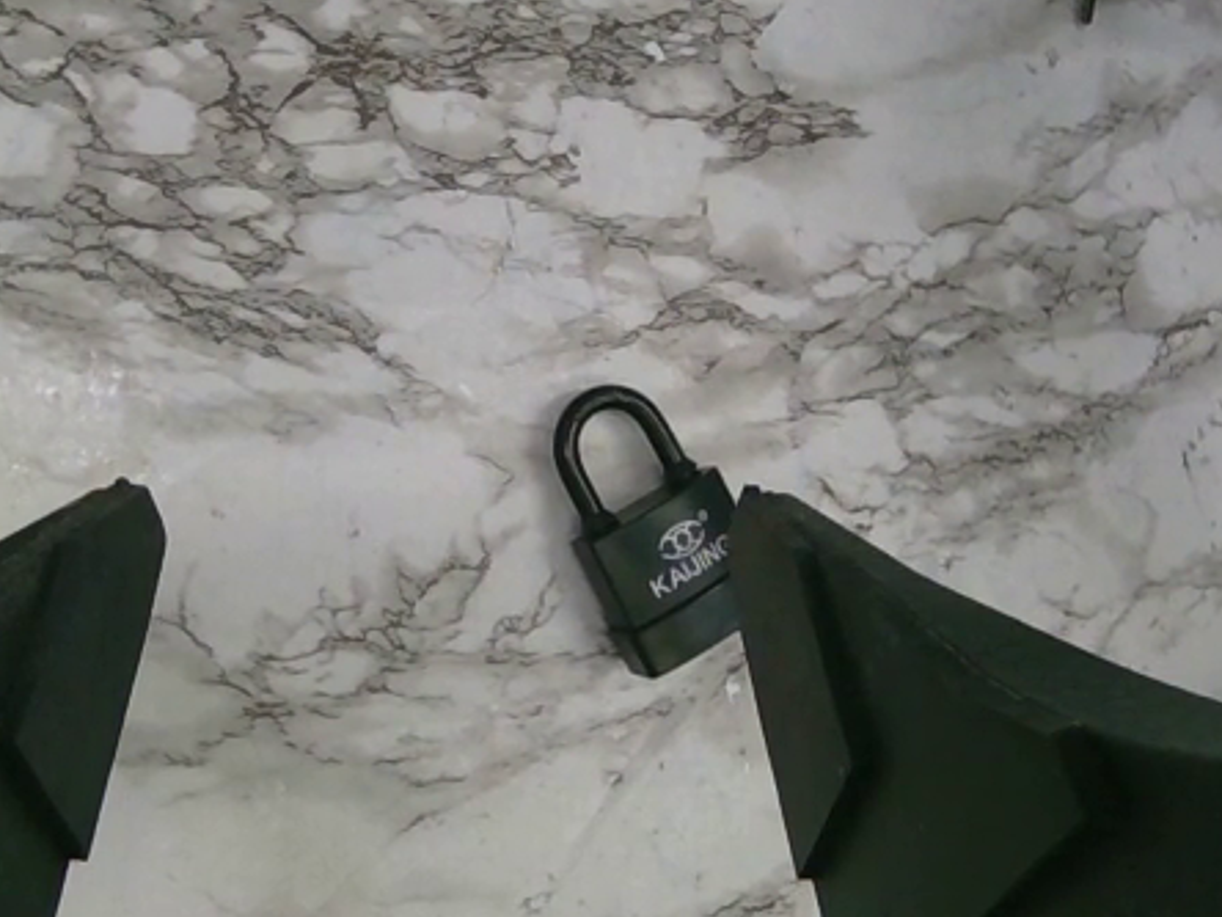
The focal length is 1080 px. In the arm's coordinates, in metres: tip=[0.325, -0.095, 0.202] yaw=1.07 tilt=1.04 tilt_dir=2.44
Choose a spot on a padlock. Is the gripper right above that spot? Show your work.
Padlock: at (656, 546)
Spot straight below the gripper: (263, 519)
Error right in the picture: about 0.118 m
Error up in the picture: about -0.009 m
Picture right, in the arm's axes = (cos(yaw), sin(yaw)) = (cos(1.07), sin(1.07)) = (0.480, 0.877)
Picture up, in the arm's axes = (-sin(yaw), cos(yaw)) = (-0.877, 0.480)
Move = error right * picture right + error up * picture up = 0.118 * (0.480, 0.877) + (-0.009) * (-0.877, 0.480) = (0.065, 0.099) m
New position = tip + move = (0.325, -0.095) + (0.065, 0.099) = (0.390, 0.004) m
Distance to move = sqrt(0.065^2 + 0.099^2) = 0.118 m
Lined up (within 0.02 m)? 0.118 >= 0.02, so no
